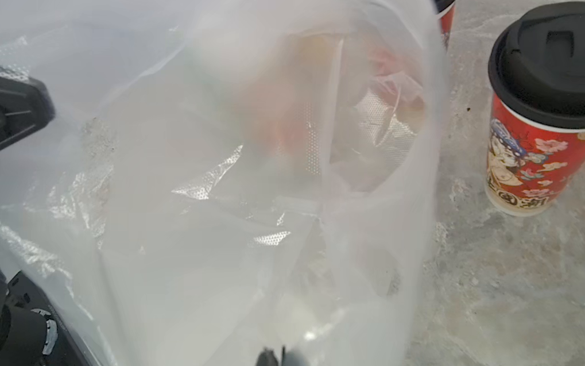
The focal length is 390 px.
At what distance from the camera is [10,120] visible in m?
0.142

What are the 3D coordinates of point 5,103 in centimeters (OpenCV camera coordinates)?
(-10.5, -2.7, 13.8)

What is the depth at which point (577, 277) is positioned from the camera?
0.342 m

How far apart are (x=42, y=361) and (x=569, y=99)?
53.5cm

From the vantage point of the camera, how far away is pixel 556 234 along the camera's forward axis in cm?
36.1

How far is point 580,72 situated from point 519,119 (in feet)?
0.134

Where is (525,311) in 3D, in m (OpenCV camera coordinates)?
(0.200, 0.101, 0.343)

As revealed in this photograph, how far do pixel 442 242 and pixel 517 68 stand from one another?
0.191m

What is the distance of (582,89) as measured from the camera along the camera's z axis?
0.729 feet

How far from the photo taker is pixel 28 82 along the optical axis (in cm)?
14.1

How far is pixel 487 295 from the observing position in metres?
0.356

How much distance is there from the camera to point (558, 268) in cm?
34.9

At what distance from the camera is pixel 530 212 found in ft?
1.196

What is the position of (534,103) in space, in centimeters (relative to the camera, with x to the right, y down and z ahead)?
(15.1, -4.7, 24.0)

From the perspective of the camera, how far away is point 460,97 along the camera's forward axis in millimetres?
451
